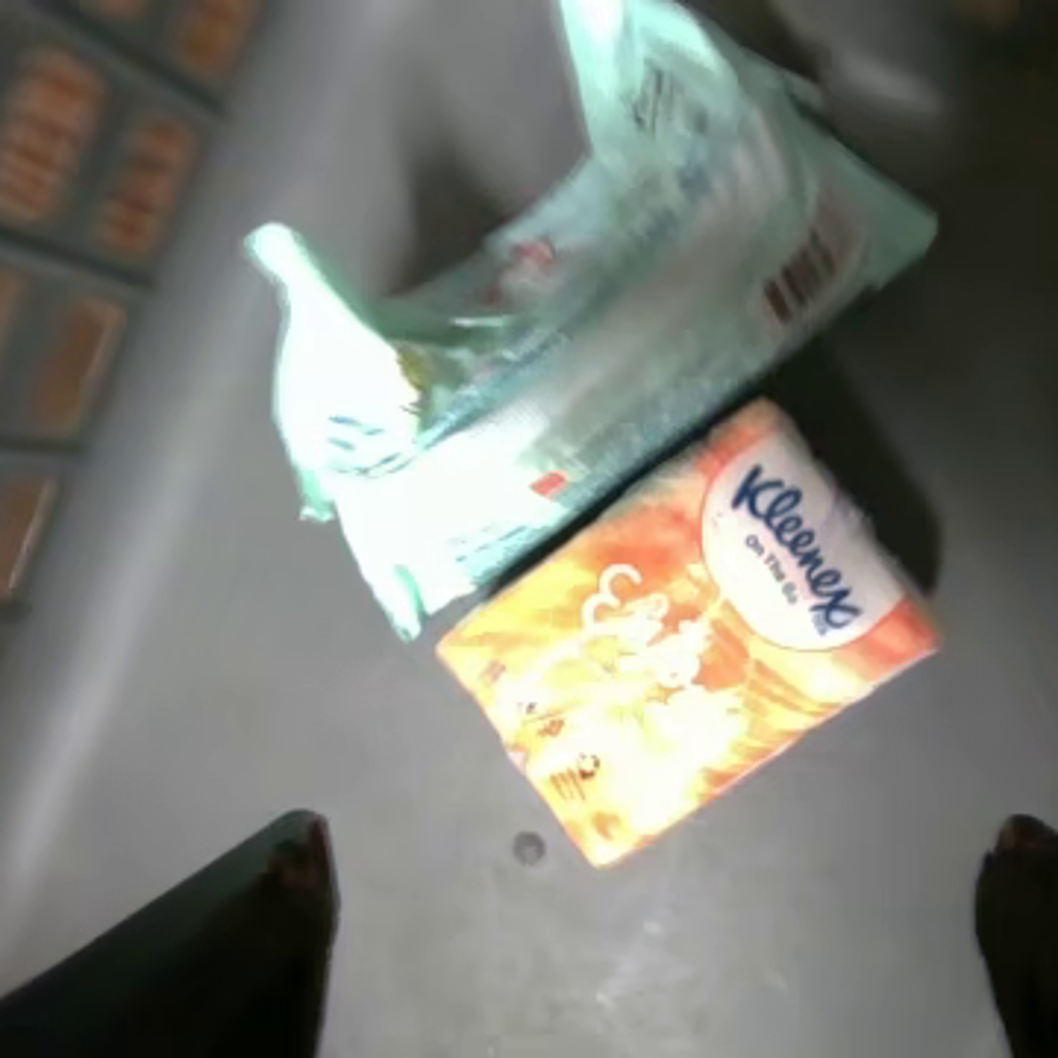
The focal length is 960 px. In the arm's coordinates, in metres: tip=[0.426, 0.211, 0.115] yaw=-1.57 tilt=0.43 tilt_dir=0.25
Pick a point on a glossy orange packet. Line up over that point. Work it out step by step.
Glossy orange packet: pixel (718, 615)
Where the gripper would land: (689, 719)
Gap right in the picture ≈ 0.005 m
Gap up in the picture ≈ 0.018 m
Picture right, in the arm's axes = (cos(yaw), sin(yaw)) = (cos(-1.57), sin(-1.57)) = (0.001, -1.000)
Picture up, in the arm's axes = (-sin(yaw), cos(yaw)) = (1.000, 0.001)
Move = gap right × picture right + gap up × picture up = 0.005 × (0.001, -1.000) + 0.018 × (1.000, 0.001) = (0.018, -0.005) m
New position = tip + move = (0.426, 0.211) + (0.018, -0.005) = (0.444, 0.206) m
Length of the move = √(0.018² + (-0.005)²) = 0.019 m
Lined up before moving (within 0.02 m)? 0.019 < 0.02, so yes
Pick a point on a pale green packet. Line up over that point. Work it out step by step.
Pale green packet: pixel (477, 398)
Where the gripper would land: (689, 719)
Gap right in the picture ≈ -0.033 m
Gap up in the picture ≈ 0.052 m
Picture right, in the arm's axes = (cos(yaw), sin(yaw)) = (cos(-1.57), sin(-1.57)) = (0.001, -1.000)
Picture up, in the arm's axes = (-sin(yaw), cos(yaw)) = (1.000, 0.001)
Move = gap right × picture right + gap up × picture up = -0.033 × (0.001, -1.000) + 0.052 × (1.000, 0.001) = (0.052, 0.033) m
New position = tip + move = (0.426, 0.211) + (0.052, 0.033) = (0.478, 0.244) m
Length of the move = √(0.052² + 0.033²) = 0.062 m
Lined up before moving (within 0.02 m)? 0.062 ≥ 0.02, so no
